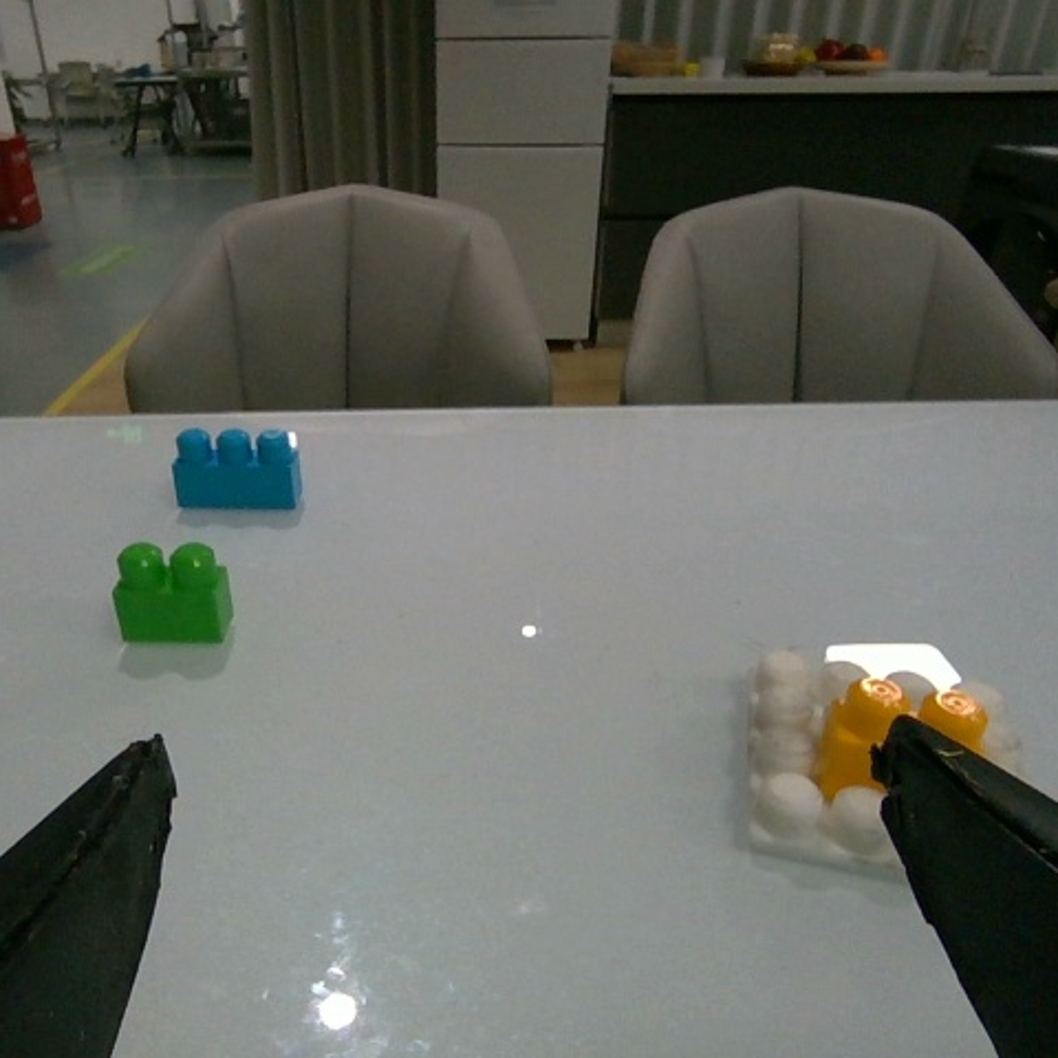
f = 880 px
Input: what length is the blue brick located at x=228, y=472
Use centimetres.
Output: approximately 10 centimetres
